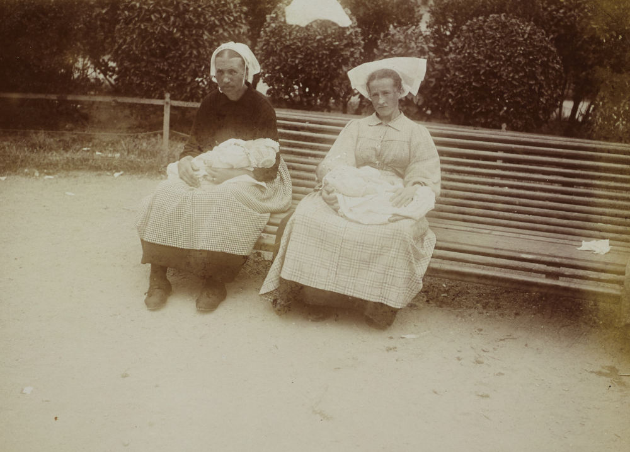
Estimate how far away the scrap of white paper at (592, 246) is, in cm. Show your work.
Edges: (577, 248), (611, 246)
Actual size ≈ 22.4 cm
Apparent size = sqrt((611 - 577)^2 + (248 - 246)^2) = 34 px
Focal length ≈ 610 px
Distance from the camera = focal length * actual size / apparent size = 610 * 22.4 / 34 = 401.9 cm
